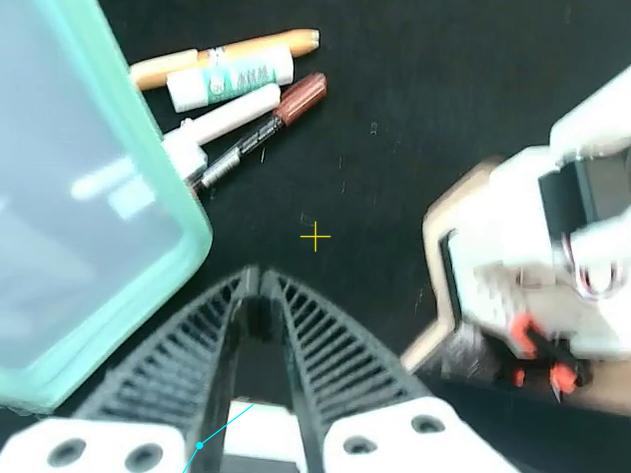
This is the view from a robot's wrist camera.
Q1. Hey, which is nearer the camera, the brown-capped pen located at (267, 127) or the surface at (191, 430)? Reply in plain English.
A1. The surface at (191, 430) is the nearer one.

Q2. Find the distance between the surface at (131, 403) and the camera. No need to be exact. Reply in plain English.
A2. I'd say 85 mm.

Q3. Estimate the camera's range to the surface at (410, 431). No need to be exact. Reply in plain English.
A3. I'd estimate 77 mm.

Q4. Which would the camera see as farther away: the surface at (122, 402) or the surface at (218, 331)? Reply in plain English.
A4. The surface at (218, 331) is further away.

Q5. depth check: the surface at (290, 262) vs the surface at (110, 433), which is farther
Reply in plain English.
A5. That would be the surface at (290, 262).

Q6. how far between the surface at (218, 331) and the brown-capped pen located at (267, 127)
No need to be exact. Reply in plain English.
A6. 303 mm

